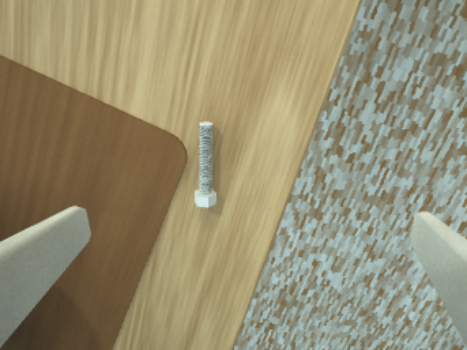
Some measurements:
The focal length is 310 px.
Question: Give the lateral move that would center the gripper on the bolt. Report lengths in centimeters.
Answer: 3.8cm left

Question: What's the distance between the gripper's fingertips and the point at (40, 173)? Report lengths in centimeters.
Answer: 18.6cm

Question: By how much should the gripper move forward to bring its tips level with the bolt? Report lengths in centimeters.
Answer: 8.8cm

